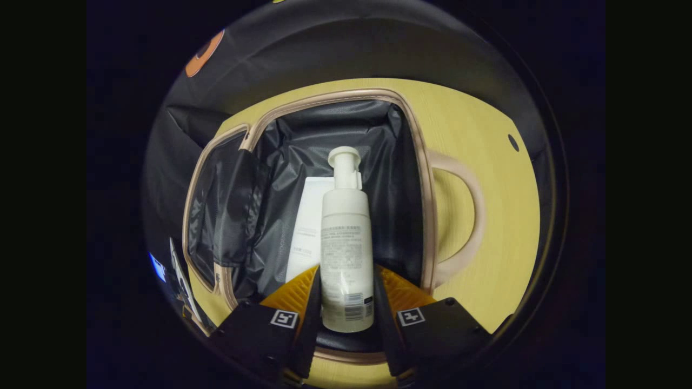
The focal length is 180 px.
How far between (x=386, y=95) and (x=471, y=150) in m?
0.185

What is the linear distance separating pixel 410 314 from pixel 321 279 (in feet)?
0.253

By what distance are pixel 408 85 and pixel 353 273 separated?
460 mm

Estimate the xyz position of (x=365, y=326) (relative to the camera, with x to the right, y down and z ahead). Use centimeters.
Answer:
(1.7, 10.3, 11.0)

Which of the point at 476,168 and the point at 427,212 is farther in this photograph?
the point at 476,168

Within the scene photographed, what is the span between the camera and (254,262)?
0.252m

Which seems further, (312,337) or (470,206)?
(470,206)

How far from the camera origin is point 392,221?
21.2 centimetres

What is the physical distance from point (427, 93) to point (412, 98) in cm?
5.2

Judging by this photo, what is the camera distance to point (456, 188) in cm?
23.6

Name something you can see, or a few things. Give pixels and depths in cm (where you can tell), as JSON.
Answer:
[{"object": "pump bottle", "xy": [346, 243], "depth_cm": 12.7}, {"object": "tabletop", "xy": [503, 227]}, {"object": "tube", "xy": [310, 227]}, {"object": "suitcase", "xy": [427, 216]}]

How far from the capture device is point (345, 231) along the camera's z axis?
131mm

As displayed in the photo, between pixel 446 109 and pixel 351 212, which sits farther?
pixel 446 109

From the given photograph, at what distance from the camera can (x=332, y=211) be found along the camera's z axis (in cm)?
14.0

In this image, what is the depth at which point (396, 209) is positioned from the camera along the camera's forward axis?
21.2cm

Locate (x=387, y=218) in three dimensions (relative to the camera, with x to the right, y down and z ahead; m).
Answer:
(0.055, 0.010, 0.217)

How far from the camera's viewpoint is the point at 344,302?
0.367ft

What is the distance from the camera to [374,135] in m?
0.257
